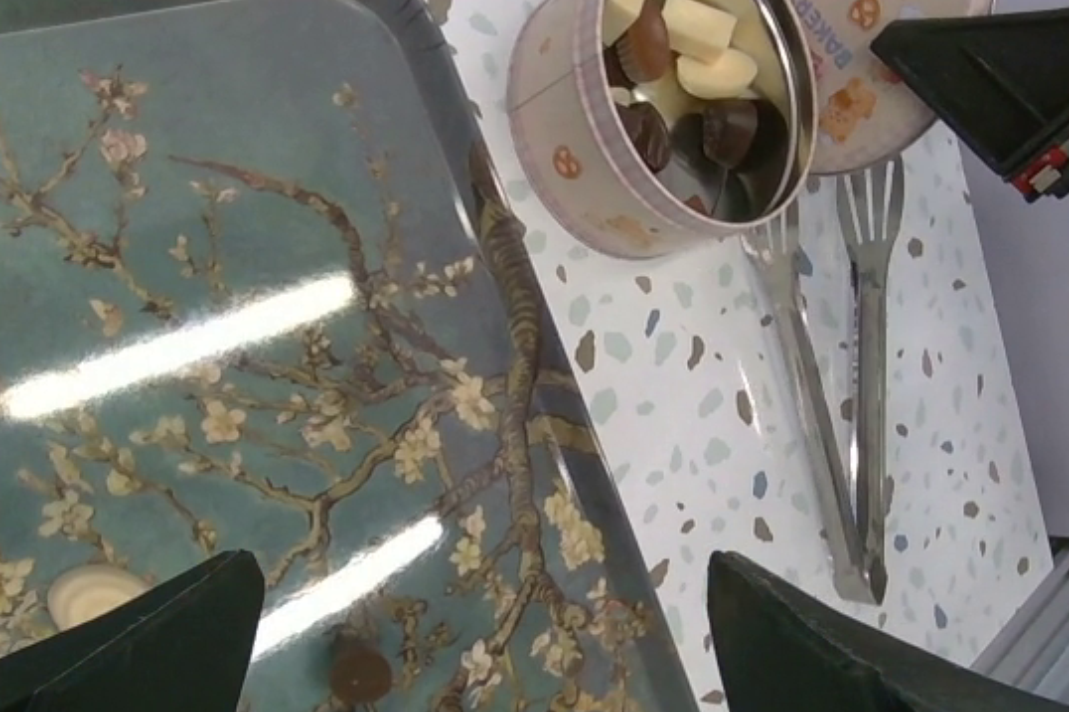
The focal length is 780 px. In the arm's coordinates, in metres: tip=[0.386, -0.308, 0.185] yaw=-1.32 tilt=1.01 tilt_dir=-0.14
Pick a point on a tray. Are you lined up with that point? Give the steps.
Tray: pixel (207, 301)
Going straight down, the gripper lands at: (270, 523)
Error right in the image ≈ -0.024 m
Error up in the image ≈ 0.079 m
Image right, in the arm's axes = (cos(yaw), sin(yaw)) = (cos(-1.32), sin(-1.32)) = (0.248, -0.969)
Image up, in the arm's axes = (-sin(yaw), cos(yaw)) = (0.969, 0.248)
Move = error right * image right + error up * image up = -0.024 * (0.248, -0.969) + 0.079 * (0.969, 0.248) = (0.071, 0.043) m
New position = tip + move = (0.386, -0.308) + (0.071, 0.043) = (0.457, -0.265) m
Length of the move = sqrt(0.071^2 + 0.043^2) = 0.083 m
Lined up (within 0.02 m)? 0.083 >= 0.02, so no
